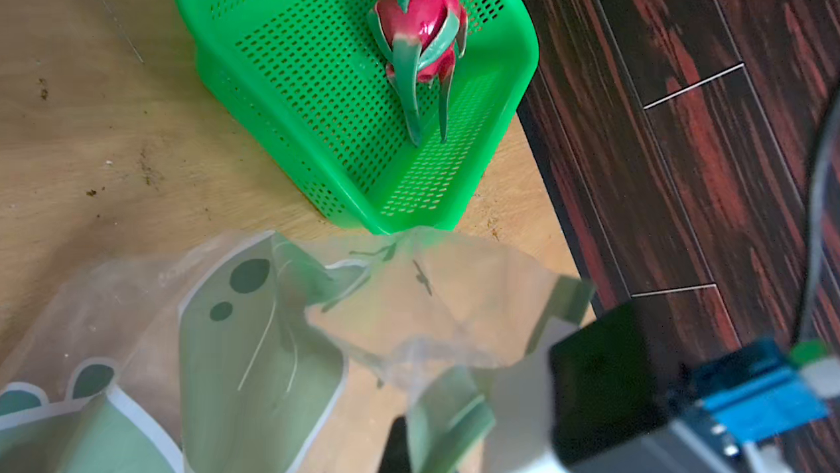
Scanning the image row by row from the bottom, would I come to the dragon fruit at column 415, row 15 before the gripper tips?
No.
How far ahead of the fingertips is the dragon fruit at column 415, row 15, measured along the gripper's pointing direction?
Approximately 14.8 in.
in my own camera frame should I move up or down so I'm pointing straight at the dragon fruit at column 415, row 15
Up.
